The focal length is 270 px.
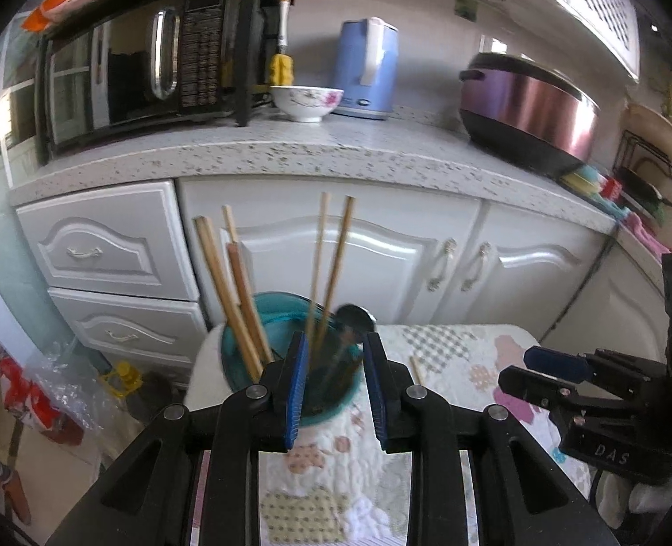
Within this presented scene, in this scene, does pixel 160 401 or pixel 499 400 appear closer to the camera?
pixel 499 400

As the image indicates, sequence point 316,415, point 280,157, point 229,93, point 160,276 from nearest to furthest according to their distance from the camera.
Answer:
point 316,415, point 280,157, point 229,93, point 160,276

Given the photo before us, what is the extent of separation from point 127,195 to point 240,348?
277 mm

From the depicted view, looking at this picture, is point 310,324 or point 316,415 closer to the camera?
point 316,415

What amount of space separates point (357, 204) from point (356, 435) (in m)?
0.292

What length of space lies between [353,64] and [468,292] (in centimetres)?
52.3

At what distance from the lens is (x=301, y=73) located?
58.4 cm

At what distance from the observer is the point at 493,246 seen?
16.35 inches

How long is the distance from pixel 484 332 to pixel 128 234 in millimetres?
610

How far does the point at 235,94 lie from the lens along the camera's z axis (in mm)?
319

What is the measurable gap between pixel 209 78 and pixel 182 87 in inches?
1.88

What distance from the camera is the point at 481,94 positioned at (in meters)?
0.428

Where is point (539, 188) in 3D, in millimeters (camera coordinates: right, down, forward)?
(314, -131, 320)

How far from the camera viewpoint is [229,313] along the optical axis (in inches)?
8.51

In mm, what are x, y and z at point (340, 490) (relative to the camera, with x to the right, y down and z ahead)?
(5, 232, 224)

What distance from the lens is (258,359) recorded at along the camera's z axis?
0.786 feet

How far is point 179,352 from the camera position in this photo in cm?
49.8

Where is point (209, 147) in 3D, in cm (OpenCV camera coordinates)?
(-14.8, -14.8, 27.2)

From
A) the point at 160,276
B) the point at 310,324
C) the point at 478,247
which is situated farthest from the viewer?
the point at 478,247

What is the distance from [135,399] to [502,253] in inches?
32.34

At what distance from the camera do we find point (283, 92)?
355 mm

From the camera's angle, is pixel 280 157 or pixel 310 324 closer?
pixel 310 324

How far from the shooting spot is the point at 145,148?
10.65 inches
